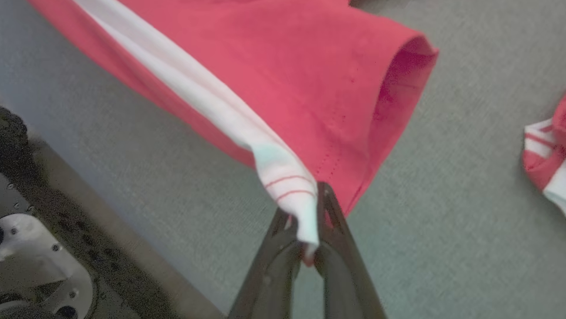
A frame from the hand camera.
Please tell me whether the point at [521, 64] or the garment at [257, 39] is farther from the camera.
the point at [521, 64]
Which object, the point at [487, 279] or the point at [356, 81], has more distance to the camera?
the point at [487, 279]
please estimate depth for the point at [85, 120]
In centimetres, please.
20.2 centimeters
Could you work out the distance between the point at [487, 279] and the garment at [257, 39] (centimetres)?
18.8 centimeters
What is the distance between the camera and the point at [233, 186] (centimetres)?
18.2 centimeters
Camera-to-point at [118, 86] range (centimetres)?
19.9 centimeters
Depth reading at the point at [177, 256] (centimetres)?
18.8 centimeters
